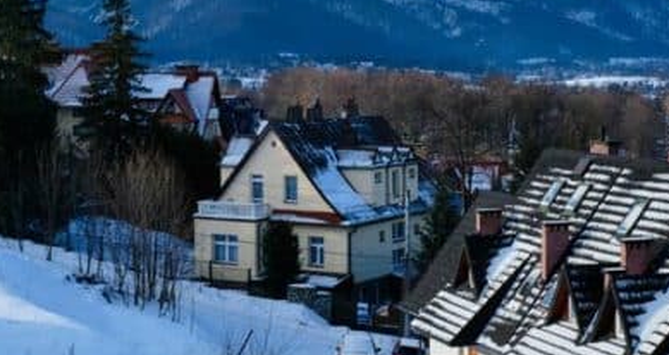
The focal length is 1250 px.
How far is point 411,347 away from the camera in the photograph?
128ft

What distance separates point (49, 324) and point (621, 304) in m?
16.4

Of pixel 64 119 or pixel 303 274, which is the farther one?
pixel 64 119

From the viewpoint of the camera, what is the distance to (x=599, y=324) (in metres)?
27.3

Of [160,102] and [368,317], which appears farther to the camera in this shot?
[160,102]

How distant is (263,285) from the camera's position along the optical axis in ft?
171

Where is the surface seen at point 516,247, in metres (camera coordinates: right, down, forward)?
(4.81, 1.83, 33.63)

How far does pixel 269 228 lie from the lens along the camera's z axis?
171 feet

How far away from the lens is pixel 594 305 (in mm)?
28149

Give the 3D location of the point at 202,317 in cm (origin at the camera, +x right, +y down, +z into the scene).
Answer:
(-452, 477, 4273)

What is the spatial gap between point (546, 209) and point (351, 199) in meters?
22.2

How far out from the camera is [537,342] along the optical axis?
95.0 feet

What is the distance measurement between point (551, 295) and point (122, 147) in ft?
113

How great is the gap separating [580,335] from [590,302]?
0.81 m

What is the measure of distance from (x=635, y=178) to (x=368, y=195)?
82.8 ft

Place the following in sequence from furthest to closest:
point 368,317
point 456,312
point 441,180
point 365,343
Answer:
point 441,180
point 368,317
point 365,343
point 456,312

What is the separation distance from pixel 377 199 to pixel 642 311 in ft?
100

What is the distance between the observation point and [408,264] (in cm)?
5220

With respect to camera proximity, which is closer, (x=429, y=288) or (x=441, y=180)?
(x=429, y=288)

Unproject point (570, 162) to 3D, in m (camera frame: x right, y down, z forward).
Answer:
(6.58, -0.42, 35.56)

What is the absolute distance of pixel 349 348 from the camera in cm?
3897

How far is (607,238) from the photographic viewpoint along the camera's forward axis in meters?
31.0

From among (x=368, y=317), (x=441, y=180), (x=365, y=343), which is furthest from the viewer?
(x=441, y=180)
